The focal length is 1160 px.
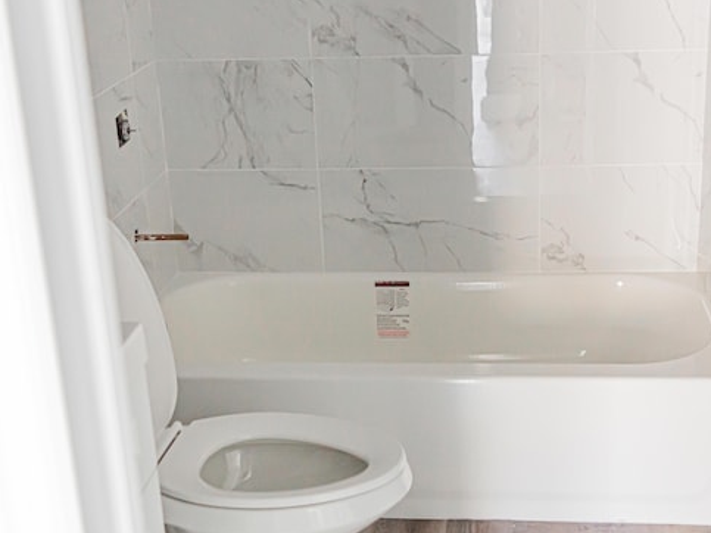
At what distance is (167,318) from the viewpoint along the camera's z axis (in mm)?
3387

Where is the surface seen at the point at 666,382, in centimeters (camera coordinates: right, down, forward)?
(72, 27, 267)

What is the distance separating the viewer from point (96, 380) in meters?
1.01

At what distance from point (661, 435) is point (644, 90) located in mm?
1025

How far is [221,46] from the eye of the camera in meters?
3.34

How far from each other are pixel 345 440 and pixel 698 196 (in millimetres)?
1439

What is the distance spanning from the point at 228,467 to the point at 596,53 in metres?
1.57

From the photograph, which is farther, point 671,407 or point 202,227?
point 202,227

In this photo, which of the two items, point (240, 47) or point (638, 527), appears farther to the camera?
point (240, 47)

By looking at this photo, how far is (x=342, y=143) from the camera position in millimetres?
3377

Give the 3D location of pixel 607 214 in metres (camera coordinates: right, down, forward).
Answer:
(0.73, -0.15, 3.34)

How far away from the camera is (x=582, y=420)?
2.71 metres

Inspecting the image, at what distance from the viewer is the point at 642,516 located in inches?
109

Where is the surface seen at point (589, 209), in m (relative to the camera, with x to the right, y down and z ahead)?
(0.68, -0.16, 3.35)

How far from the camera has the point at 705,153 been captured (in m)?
3.20

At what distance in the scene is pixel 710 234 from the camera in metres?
3.18

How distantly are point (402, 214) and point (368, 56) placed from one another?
0.47 meters

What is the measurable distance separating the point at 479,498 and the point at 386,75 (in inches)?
48.3

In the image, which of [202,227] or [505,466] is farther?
[202,227]

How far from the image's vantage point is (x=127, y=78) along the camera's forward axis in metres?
3.14

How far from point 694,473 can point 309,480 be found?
0.95 m
